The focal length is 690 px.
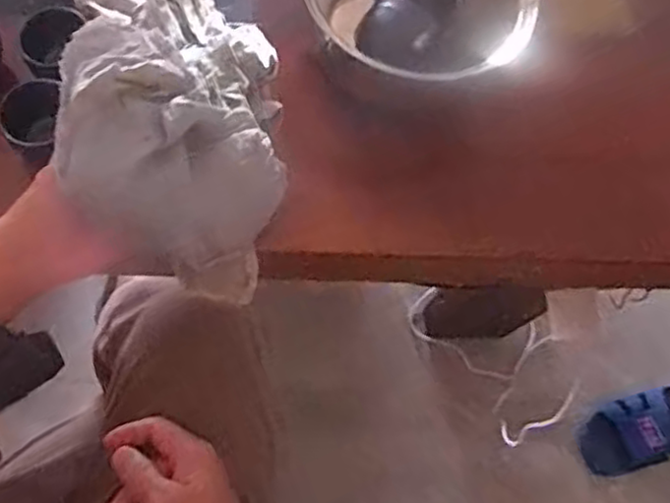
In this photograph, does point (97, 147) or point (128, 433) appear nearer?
point (97, 147)

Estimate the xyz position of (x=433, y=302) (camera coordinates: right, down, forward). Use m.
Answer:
(0.155, 0.079, 1.210)

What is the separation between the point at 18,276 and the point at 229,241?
0.137m

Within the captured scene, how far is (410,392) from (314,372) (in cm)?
17.9

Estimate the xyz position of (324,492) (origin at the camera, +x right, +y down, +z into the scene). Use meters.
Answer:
(-0.028, 0.390, 1.218)

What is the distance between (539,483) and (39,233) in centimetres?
99.2

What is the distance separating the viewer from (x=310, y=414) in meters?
1.293

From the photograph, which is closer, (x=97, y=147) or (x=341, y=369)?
(x=97, y=147)

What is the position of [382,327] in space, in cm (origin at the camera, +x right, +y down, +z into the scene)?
(7.6, 13.1, 131.2)

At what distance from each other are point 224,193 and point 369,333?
91.2cm

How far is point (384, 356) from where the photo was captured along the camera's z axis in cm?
129.3

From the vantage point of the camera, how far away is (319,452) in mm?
1257

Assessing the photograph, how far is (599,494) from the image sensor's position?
118.7 cm

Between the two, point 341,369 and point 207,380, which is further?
point 341,369

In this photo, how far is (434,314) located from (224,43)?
82.7cm

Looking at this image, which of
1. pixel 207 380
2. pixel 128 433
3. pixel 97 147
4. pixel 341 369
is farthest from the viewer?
pixel 341 369

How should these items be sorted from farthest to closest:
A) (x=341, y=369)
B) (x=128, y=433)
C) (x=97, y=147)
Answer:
(x=341, y=369) → (x=128, y=433) → (x=97, y=147)

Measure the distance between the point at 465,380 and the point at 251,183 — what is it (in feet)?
2.819

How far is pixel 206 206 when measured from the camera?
42.5 cm

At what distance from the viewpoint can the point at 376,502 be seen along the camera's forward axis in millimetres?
1183

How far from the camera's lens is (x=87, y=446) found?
1.914ft

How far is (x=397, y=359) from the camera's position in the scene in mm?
1282

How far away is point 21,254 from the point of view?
42.1cm
